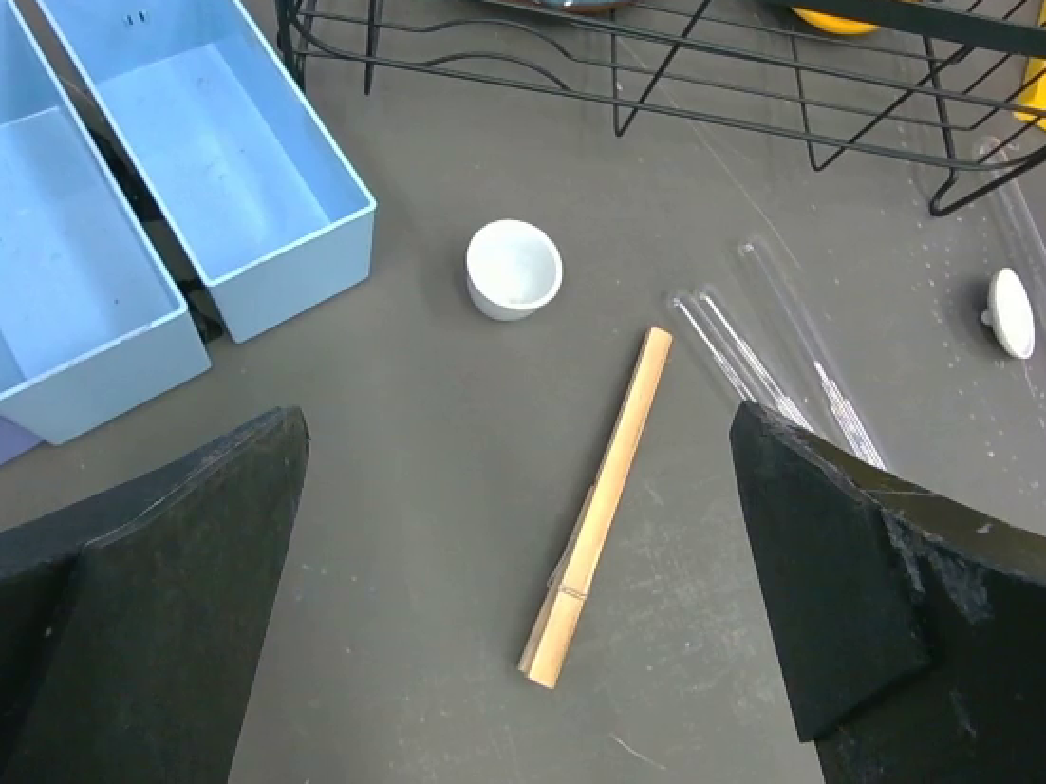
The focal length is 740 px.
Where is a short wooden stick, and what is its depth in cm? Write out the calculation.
Position in the image: (600, 505)
Edge pixels: (533, 683), (665, 331)
Apparent size = √((665 − 533)² + (683 − 331)²) = 376 px
True size ≈ 17.8 cm
Distance from the camera = focal length × true size ÷ apparent size = 740 × 17.8 ÷ 376 = 35.0 cm
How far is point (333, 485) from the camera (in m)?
0.332
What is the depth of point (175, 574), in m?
0.095
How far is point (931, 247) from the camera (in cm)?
44.7
